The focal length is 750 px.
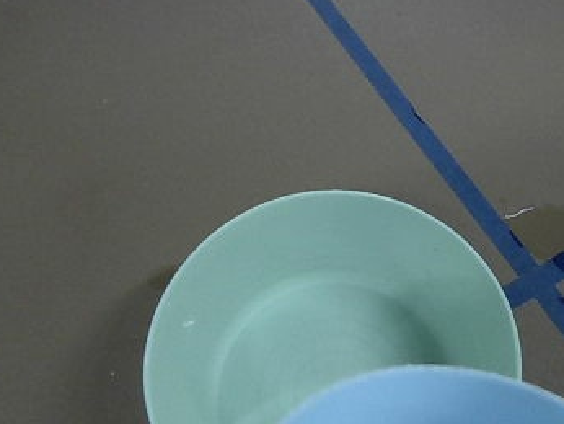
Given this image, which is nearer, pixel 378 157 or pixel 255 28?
pixel 378 157

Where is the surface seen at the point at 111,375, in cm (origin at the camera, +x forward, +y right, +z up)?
(29.1, -6.3, -6.2)

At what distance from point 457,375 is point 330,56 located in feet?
0.77

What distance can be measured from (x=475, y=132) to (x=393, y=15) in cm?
8.1

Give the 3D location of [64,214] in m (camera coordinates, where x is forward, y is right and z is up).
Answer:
(0.329, -0.091, -0.001)

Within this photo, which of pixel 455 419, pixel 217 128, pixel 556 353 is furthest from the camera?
pixel 217 128

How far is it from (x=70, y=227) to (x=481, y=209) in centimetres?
17.3

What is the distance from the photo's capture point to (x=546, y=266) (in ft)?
0.98

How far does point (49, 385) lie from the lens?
29.2 cm

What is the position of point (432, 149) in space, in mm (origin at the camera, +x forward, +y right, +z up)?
(332, 67, 28)

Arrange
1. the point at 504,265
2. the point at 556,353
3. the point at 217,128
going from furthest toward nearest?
the point at 217,128 > the point at 504,265 > the point at 556,353

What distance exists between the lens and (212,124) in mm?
348

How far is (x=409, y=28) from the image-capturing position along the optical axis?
370mm

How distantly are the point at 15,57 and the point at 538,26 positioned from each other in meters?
0.26

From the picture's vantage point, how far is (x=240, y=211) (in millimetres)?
323

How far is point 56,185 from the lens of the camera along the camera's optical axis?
0.34 metres

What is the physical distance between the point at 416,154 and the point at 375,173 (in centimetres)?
2.1

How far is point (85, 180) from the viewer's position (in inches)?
13.29

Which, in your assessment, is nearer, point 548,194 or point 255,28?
point 548,194

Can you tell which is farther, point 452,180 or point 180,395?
point 452,180

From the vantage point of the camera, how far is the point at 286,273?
0.944 feet

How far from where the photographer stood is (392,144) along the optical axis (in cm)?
33.5
